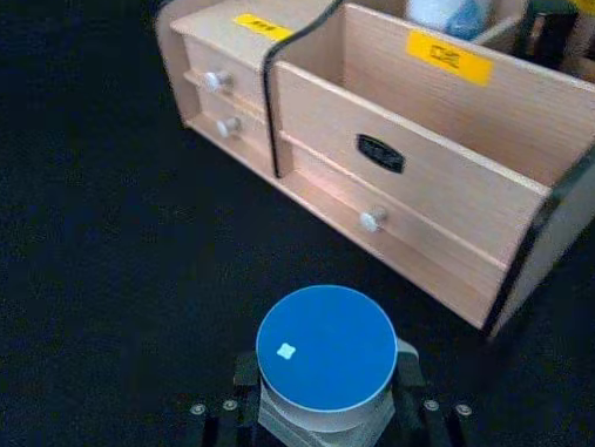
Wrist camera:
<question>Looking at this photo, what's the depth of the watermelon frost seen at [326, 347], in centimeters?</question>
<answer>15.0</answer>
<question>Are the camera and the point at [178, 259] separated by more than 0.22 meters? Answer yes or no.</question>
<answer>Yes.</answer>
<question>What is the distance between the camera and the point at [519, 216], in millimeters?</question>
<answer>189</answer>
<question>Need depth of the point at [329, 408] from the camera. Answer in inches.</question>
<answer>5.5</answer>
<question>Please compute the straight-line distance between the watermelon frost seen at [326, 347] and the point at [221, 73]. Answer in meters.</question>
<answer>0.222</answer>
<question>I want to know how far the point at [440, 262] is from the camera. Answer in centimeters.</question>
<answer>25.6</answer>
